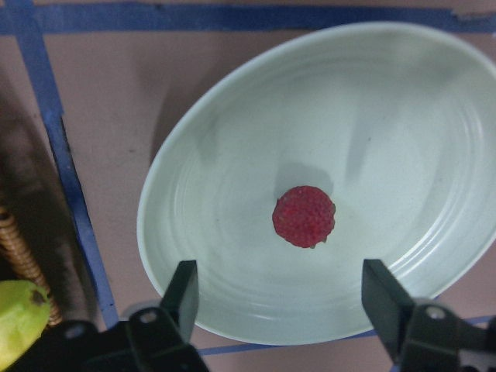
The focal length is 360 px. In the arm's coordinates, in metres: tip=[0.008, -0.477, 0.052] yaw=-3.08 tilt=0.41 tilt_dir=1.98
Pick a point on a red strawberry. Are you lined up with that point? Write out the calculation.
Red strawberry: pixel (304, 211)
Spot straight below the gripper: (264, 212)
Offset right in the image ≈ 0.020 m
Offset up in the image ≈ 0.004 m
Image right, in the arm's axes = (cos(yaw), sin(yaw)) = (cos(-3.08), sin(-3.08)) = (-0.998, -0.062)
Image up, in the arm's axes = (-sin(yaw), cos(yaw)) = (0.062, -0.998)
Move = offset right × image right + offset up × image up = 0.020 × (-0.998, -0.062) + 0.004 × (0.062, -0.998) = (-0.020, -0.005) m
New position = tip + move = (0.008, -0.477) + (-0.020, -0.005) = (-0.012, -0.482) m
Distance to move = √((-0.020)² + (-0.005)²) = 0.021 m
Lined up (within 0.02 m)? 0.021 ≥ 0.02, so no
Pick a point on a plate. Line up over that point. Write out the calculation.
Plate: pixel (374, 114)
Spot straight below the gripper: (264, 212)
Offset right in the image ≈ 0.053 m
Offset up in the image ≈ 0.053 m
Image right, in the arm's axes = (cos(yaw), sin(yaw)) = (cos(-3.08), sin(-3.08)) = (-0.998, -0.062)
Image up, in the arm's axes = (-sin(yaw), cos(yaw)) = (0.062, -0.998)
Move = offset right × image right + offset up × image up = 0.053 × (-0.998, -0.062) + 0.053 × (0.062, -0.998) = (-0.050, -0.056) m
New position = tip + move = (0.008, -0.477) + (-0.050, -0.056) = (-0.042, -0.533) m
Distance to move = √((-0.050)² + (-0.056)²) = 0.075 m
Lined up before moving (within 0.02 m)? 0.075 ≥ 0.02, so no
